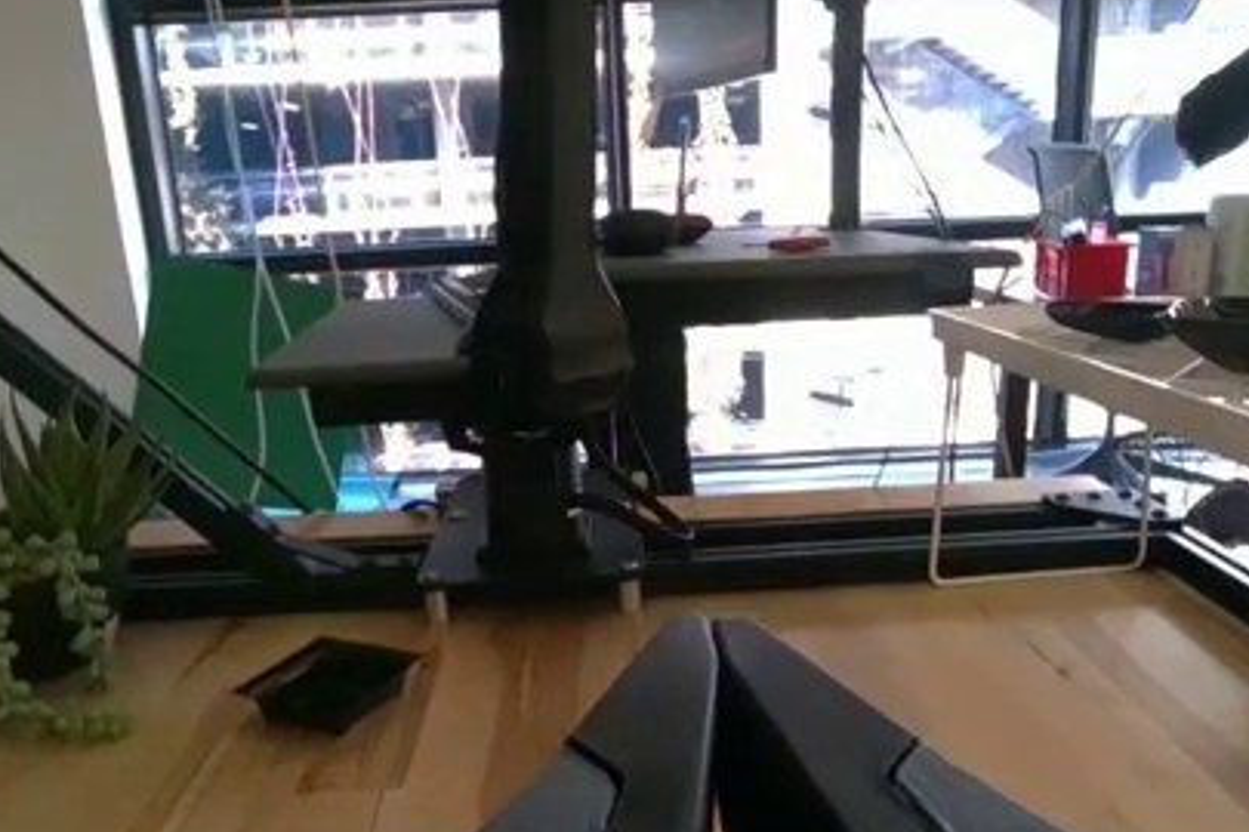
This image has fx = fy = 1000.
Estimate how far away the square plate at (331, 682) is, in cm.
46.6
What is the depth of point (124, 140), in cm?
276.7
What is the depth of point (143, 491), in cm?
51.4
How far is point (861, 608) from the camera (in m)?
0.54
